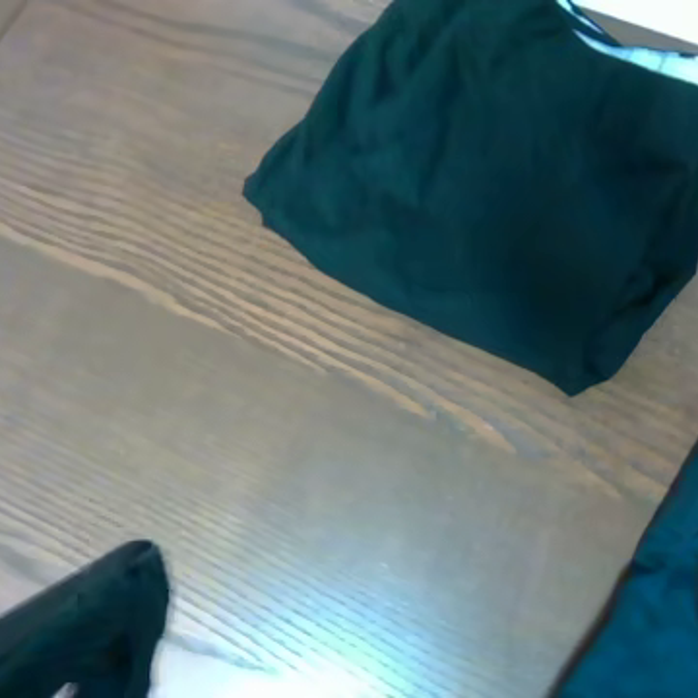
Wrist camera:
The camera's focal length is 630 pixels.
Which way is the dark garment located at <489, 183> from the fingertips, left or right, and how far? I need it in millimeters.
Right by 37 millimeters
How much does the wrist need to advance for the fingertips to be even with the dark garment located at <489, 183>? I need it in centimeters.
Approx. 36.6 centimeters
